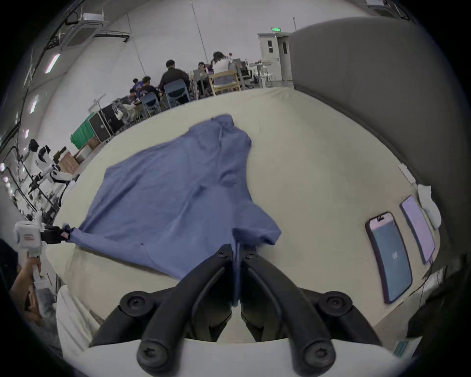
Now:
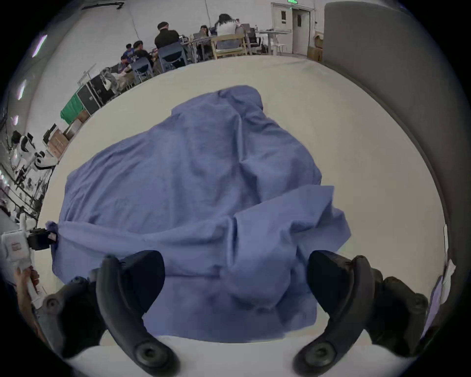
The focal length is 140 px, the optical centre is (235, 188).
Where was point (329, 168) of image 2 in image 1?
[264, 141]
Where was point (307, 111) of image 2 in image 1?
[259, 120]
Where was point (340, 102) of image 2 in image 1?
[286, 112]
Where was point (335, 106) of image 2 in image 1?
[280, 115]
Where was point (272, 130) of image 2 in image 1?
[236, 131]
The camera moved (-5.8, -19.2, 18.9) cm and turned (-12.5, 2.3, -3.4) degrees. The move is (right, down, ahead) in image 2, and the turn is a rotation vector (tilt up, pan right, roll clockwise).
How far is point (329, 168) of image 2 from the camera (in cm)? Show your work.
In image 1: (264, 141)
Lens distortion: too large to triangulate
Estimated depth ≈ 17.7 cm
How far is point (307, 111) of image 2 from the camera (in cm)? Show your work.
In image 1: (259, 120)
Lens distortion: too large to triangulate
Estimated depth ≈ 23.9 cm
